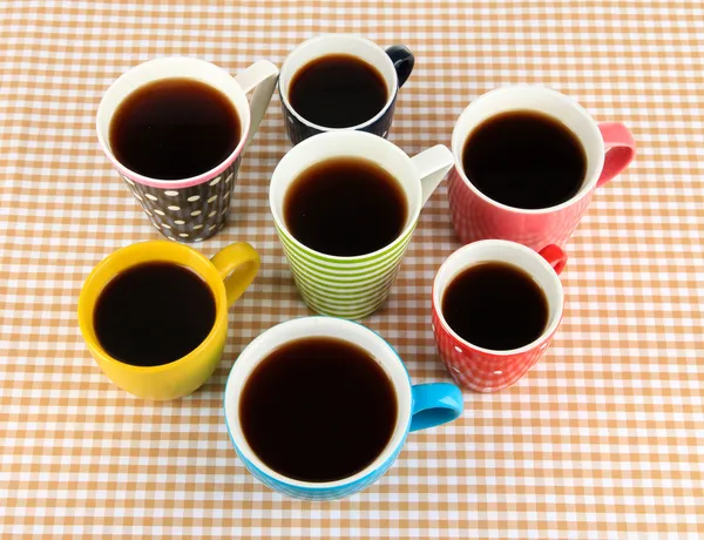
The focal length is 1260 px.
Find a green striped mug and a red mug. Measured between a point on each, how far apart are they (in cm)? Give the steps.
Green striped mug: at (367, 269), depth ≈ 72.4 cm
Red mug: at (542, 220), depth ≈ 75.3 cm
Difference across the image ≈ 10.9 cm
Depth difference = 75.3 - 72.4 = 2.9 cm
Straight-line distance = sqrt(difference across the image^2 + depth difference^2) = sqrt(10.9^2 + 2.9^2) = 11.3 cm
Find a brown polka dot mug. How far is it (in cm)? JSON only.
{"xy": [210, 186], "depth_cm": 75.1}
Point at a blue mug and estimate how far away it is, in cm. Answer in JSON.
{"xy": [408, 404], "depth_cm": 69.6}
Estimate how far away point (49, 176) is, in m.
0.840
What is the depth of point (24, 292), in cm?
80.3
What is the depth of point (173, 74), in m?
0.789
